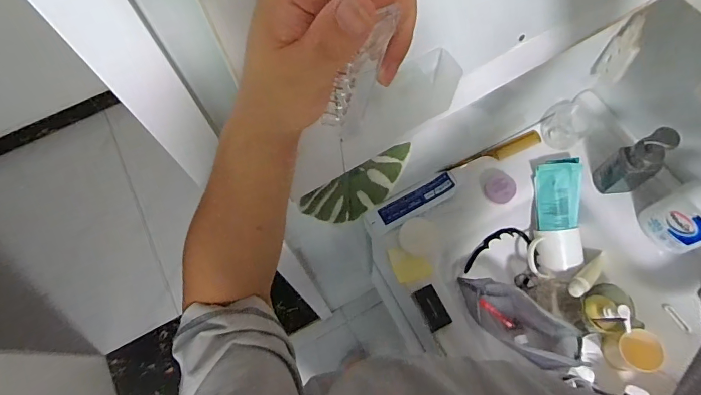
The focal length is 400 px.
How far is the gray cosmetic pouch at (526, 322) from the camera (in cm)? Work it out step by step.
Edge pixels: (457, 278), (584, 365)
Physical size ~ 27.7 cm
Apparent size = sqrt((584 - 457)**2 + (365 - 278)**2) = 154 px
Distance = focal length * physical size / apparent size = 400 * 27.7 / 154 = 71.9 cm
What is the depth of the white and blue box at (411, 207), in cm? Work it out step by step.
Edge pixels: (366, 228), (456, 179)
Physical size ~ 18.3 cm
Apparent size = sqrt((456 - 366)**2 + (228 - 179)**2) = 102 px
Distance = focal length * physical size / apparent size = 400 * 18.3 / 102 = 71.8 cm
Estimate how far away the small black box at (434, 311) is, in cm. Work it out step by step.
Edge pixels: (420, 288), (442, 327)
Physical size ~ 7.2 cm
Apparent size = sqrt((442 - 420)**2 + (327 - 288)**2) = 45 px
Distance = focal length * physical size / apparent size = 400 * 7.2 / 45 = 64.0 cm
